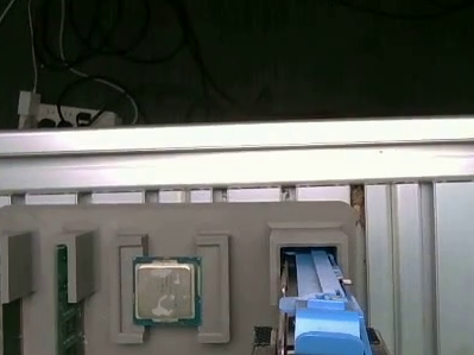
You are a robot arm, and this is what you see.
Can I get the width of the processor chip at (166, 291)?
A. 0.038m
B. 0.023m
A.
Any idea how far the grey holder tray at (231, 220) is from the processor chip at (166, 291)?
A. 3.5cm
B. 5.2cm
B.
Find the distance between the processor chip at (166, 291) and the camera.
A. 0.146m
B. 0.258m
B.
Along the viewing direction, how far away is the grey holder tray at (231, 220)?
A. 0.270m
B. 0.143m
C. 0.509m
A.
